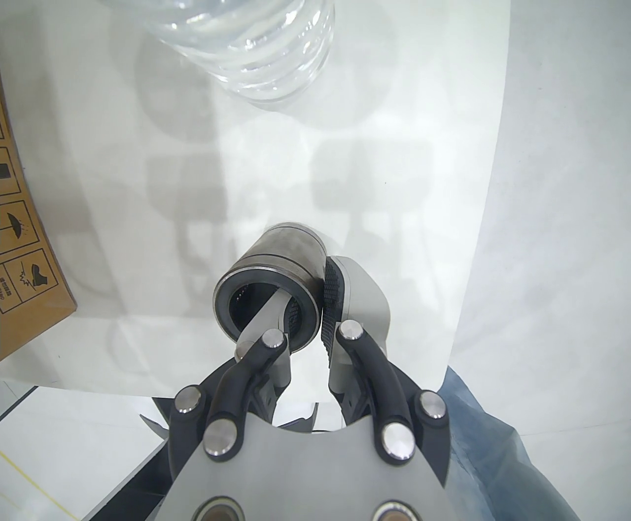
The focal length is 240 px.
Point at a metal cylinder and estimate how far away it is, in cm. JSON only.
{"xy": [288, 257], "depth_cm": 11.3}
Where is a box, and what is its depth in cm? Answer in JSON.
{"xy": [45, 304], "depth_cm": 18.4}
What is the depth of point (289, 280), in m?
0.104
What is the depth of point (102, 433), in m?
1.182
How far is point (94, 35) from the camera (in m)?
0.130
